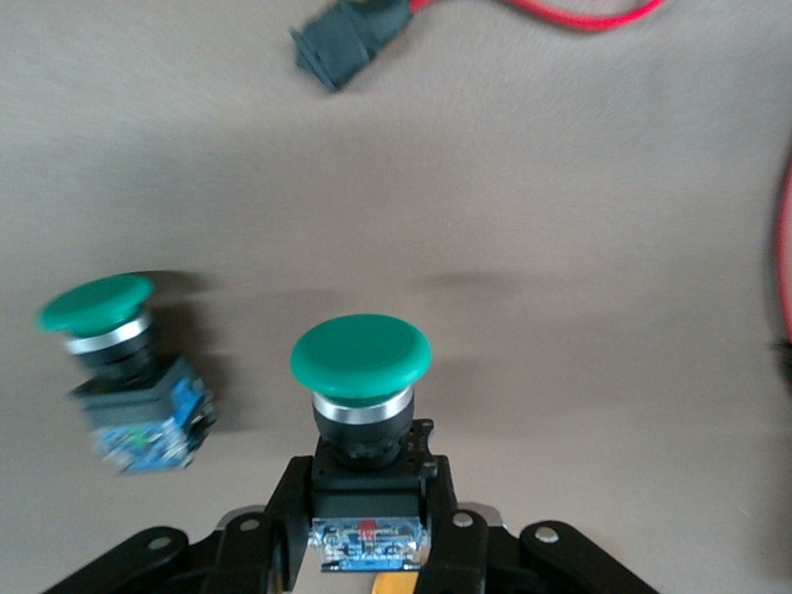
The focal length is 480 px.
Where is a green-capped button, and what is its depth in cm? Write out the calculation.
Position in the image: (361, 358)
Opposite edges: (301, 382), (420, 331)
Size in pixels = sqrt((420 - 301)^2 + (382 - 331)^2) = 129 px
Physical size: about 3.6 cm
Depth = focal length * physical size / size in pixels = 480 * 3.6 / 129 = 13.4 cm
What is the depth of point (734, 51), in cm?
15.5
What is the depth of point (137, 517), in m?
0.25
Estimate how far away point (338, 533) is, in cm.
14.3
